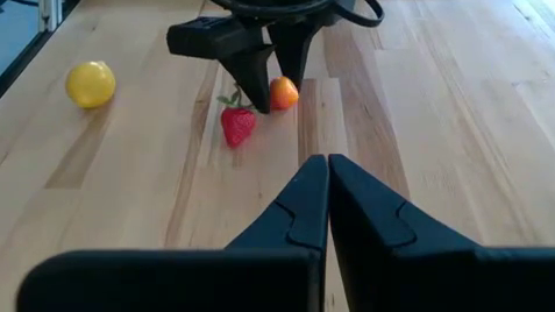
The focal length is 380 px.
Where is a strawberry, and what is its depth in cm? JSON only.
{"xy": [237, 115], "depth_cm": 32.9}
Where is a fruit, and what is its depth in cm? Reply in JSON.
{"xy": [91, 78], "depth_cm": 36.1}
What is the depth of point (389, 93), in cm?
38.3
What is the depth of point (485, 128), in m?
0.34
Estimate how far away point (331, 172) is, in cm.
9.0
